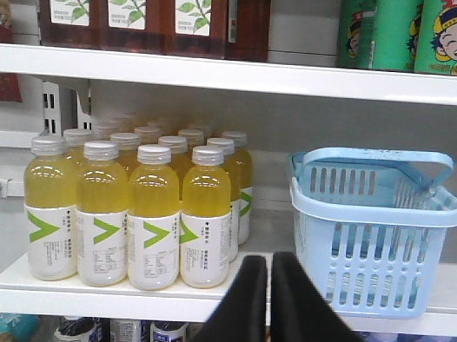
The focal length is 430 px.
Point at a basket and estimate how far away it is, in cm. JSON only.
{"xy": [374, 217], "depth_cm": 46.5}
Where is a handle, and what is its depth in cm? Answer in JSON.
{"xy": [325, 154], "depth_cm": 47.8}
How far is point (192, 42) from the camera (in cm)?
51.3
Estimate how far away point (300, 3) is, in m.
0.761
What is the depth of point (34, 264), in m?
0.554
